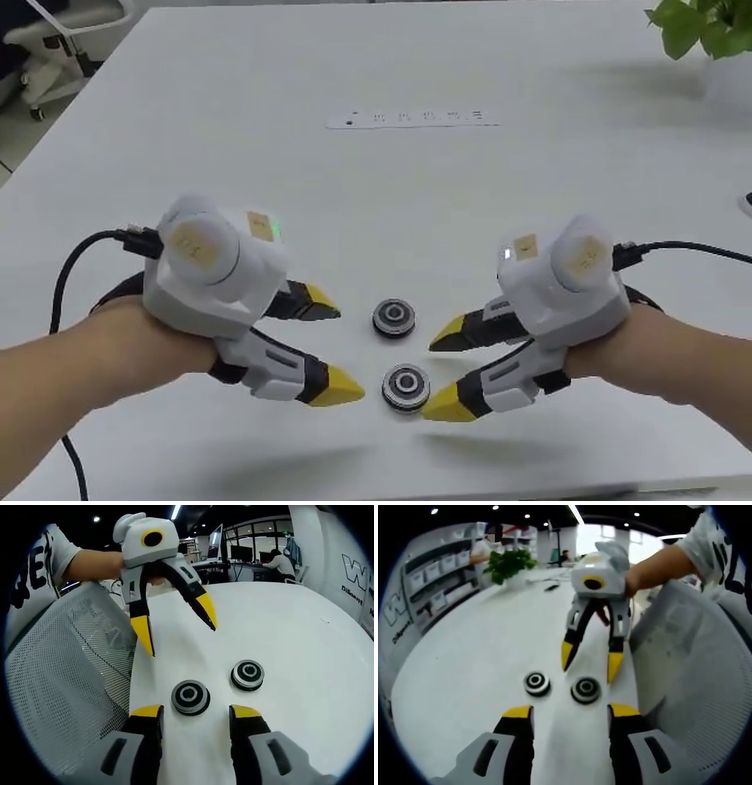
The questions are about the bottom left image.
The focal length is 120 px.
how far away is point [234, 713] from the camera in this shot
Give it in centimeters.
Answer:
8.8
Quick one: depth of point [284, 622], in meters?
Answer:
0.244
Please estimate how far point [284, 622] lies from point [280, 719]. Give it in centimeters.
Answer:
24.4
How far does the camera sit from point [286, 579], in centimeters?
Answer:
120.2
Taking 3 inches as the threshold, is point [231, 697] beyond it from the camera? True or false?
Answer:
True.
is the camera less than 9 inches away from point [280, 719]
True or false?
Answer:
True.
